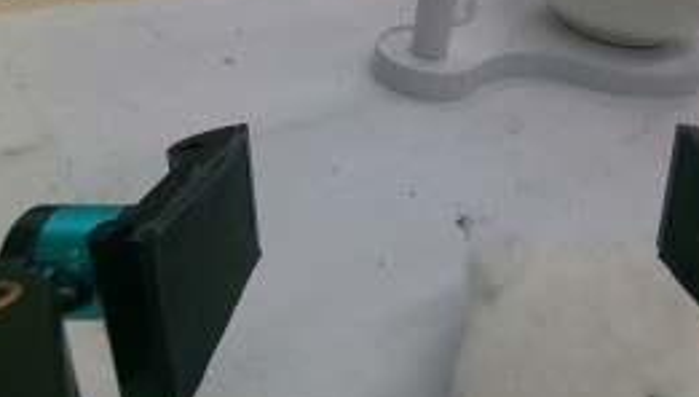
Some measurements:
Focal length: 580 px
- distance from the surface at x=534, y=269 to the surface at x=362, y=261?
- Roughly 6.1 centimeters.
- distance from camera to the white plush toy at x=601, y=368?
- Roughly 17.4 centimeters.
